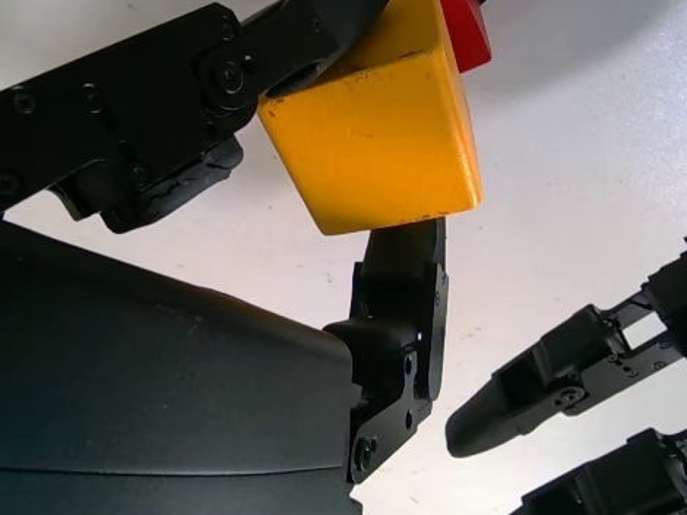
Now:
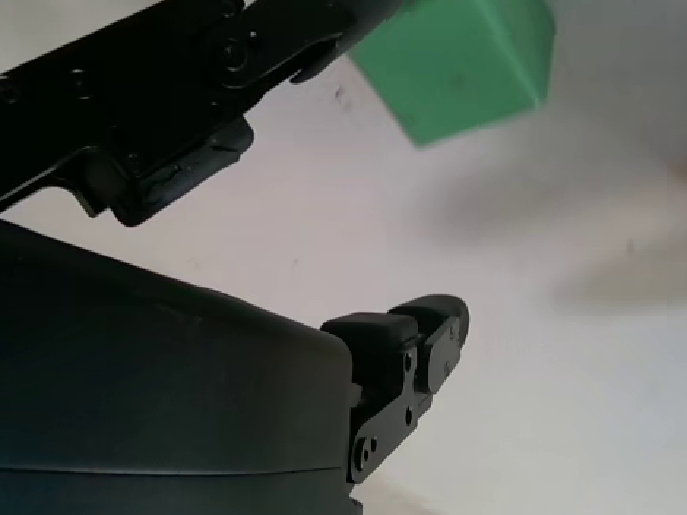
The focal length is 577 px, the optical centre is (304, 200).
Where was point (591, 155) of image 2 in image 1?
out of view
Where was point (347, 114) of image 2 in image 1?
out of view
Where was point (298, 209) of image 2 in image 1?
out of view
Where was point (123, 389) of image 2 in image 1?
on the gripper
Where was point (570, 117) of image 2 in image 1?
out of view
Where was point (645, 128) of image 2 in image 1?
out of view
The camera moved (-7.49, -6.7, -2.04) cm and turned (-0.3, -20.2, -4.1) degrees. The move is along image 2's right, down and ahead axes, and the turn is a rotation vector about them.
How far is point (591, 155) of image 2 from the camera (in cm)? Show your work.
Match in image 1: out of view, so can't triangulate
Depth ≈ 23.5 cm
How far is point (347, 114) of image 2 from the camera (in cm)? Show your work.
Match in image 1: out of view, so can't triangulate
Depth ≈ 26.4 cm
